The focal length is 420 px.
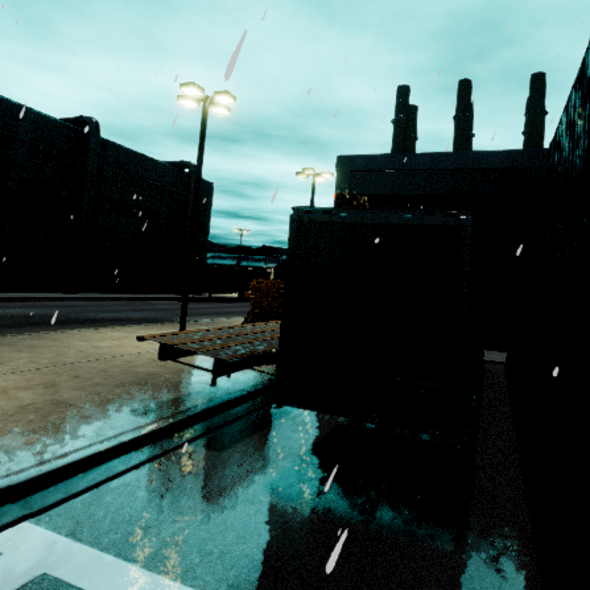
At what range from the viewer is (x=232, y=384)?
11.2m

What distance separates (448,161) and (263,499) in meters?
22.0

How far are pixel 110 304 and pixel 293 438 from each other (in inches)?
1198

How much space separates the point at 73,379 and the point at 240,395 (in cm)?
404

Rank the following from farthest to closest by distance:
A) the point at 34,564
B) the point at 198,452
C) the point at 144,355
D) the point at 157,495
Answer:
the point at 144,355 → the point at 198,452 → the point at 157,495 → the point at 34,564

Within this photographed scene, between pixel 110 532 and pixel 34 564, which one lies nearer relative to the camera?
pixel 34 564

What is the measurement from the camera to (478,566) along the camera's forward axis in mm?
4828

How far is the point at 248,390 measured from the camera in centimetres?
1064

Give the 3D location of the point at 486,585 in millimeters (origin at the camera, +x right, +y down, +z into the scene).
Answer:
(2019, 3014, 4541)

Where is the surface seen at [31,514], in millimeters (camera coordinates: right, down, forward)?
(-3010, 2490, 5480)

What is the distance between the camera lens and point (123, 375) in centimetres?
1144

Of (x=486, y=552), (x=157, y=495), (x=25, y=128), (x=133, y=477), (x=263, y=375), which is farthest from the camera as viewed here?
(x=25, y=128)

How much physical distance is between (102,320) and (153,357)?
12.2m

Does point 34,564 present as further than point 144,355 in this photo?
No

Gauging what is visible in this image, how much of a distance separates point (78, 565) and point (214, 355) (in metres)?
3.62

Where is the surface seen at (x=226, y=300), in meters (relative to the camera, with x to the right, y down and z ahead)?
(-8.18, 0.40, 53.03)

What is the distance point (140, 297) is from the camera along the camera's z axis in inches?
1654

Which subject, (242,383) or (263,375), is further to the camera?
(263,375)

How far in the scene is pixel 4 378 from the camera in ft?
34.6

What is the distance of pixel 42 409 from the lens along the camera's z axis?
8.51m

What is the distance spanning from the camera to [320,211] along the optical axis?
6.04m

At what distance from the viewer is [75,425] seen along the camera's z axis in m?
7.79

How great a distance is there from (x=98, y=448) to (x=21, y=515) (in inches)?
58.0
